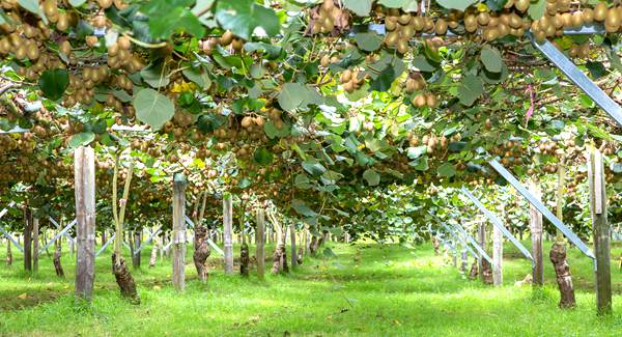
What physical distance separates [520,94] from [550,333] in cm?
681

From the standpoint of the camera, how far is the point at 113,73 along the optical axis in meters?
2.93

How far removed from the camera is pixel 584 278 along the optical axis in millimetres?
24516

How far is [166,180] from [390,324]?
5421 millimetres

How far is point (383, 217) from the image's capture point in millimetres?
14562

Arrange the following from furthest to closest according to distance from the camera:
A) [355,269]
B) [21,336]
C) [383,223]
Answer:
[355,269], [383,223], [21,336]

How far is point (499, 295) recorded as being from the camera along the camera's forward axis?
16.4m

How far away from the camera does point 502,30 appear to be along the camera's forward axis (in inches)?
95.0

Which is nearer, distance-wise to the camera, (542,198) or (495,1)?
(495,1)

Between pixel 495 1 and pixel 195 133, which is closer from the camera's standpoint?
pixel 495 1

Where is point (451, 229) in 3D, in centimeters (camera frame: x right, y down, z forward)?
(493, 215, 2294)

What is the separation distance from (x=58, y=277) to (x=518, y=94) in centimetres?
2004

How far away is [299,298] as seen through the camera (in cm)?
1598

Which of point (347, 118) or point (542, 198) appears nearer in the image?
point (347, 118)

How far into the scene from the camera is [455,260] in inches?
1107

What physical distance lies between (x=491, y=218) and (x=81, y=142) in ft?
30.7

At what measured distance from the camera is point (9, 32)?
7.09 feet

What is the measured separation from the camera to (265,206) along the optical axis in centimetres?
1573

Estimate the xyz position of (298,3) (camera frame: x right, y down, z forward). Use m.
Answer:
(-0.05, -0.61, 2.41)

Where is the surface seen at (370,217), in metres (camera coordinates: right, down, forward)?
(1.03, 0.84, 11.27)

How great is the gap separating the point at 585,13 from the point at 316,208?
5.57 m

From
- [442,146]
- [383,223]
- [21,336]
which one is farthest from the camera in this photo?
[383,223]

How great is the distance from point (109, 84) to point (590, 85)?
215 centimetres
